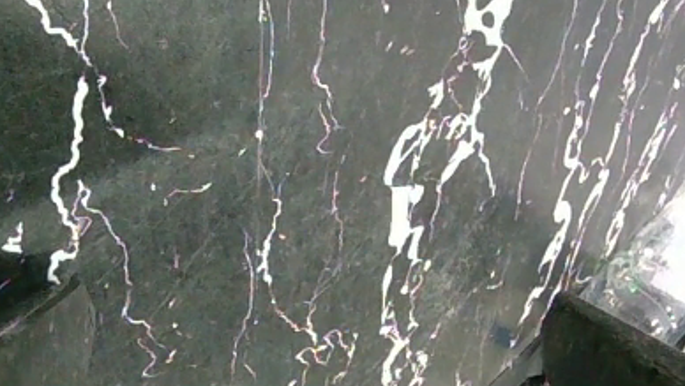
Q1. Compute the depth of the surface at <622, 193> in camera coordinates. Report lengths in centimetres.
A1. It's roughly 47.0 centimetres from the lens.

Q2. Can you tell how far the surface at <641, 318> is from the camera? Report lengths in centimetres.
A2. Maybe 52.0 centimetres.

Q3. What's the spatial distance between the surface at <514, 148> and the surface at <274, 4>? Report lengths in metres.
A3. About 0.165 metres apart.

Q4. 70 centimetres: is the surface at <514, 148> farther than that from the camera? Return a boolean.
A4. false

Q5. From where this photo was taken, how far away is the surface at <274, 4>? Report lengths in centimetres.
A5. The surface at <274, 4> sits about 16.0 centimetres away.

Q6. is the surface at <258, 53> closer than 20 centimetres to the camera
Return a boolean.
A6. true

